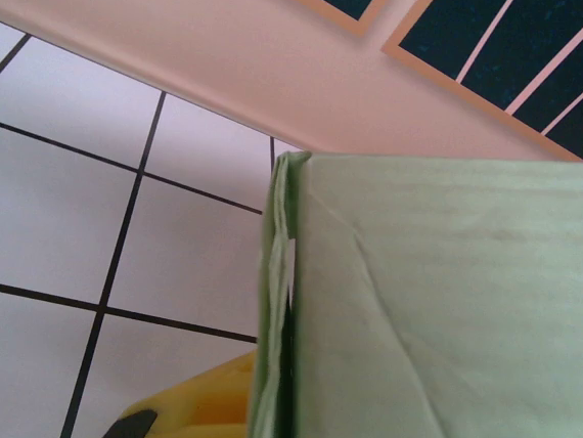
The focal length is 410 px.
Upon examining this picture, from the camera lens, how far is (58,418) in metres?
0.161

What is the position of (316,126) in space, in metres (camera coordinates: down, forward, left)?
(-0.092, 0.402, -0.025)

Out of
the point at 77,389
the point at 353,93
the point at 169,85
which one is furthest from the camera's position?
the point at 353,93

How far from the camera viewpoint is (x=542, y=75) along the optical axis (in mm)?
378

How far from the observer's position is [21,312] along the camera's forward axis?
0.177 m

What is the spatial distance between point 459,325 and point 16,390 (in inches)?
6.84

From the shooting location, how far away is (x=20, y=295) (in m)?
0.181

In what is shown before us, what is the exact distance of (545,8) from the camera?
333 millimetres

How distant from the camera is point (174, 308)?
0.710 ft

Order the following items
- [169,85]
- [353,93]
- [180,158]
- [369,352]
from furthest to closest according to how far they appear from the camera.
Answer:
[353,93], [169,85], [180,158], [369,352]

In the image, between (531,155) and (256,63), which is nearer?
(256,63)

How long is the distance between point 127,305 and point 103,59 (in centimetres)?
21.7

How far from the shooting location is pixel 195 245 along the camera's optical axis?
25.0 centimetres

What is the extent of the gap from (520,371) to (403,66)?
346mm

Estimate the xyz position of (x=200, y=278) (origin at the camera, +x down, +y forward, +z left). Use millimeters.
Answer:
(35, 236, 53)

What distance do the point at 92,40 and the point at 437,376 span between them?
0.359 m

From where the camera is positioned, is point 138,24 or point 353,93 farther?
point 353,93

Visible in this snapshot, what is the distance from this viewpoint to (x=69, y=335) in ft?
0.595

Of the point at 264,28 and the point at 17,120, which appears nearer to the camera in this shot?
the point at 17,120

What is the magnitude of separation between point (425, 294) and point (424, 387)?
17mm

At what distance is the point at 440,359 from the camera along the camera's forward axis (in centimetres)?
6.5

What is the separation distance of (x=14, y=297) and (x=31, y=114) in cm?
12.6

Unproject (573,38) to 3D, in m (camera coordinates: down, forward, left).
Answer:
(-0.157, 0.354, -0.245)
